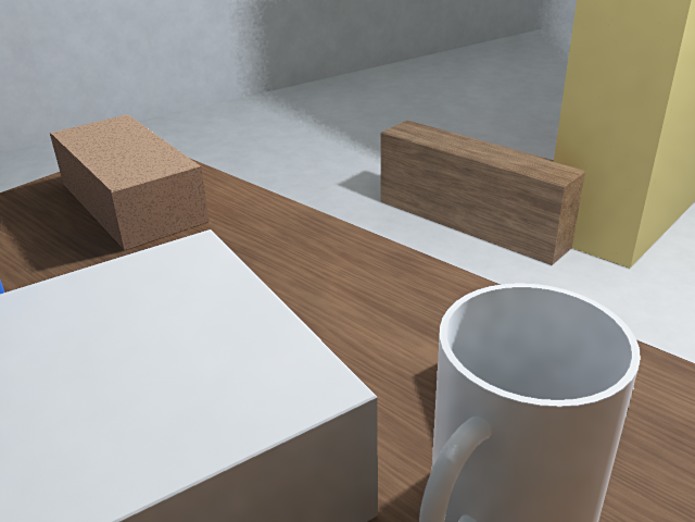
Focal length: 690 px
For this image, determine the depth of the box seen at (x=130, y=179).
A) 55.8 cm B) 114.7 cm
A
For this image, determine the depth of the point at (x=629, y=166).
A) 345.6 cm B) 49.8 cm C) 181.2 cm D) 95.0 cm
C
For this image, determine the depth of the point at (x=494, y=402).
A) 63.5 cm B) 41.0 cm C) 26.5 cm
C
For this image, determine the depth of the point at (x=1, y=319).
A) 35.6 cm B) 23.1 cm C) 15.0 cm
A
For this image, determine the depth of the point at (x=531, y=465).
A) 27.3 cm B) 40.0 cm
A
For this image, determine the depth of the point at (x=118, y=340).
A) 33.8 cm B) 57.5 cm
A
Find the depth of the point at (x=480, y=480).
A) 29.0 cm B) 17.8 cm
A
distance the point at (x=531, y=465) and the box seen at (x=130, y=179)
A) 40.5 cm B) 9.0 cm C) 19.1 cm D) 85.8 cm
A
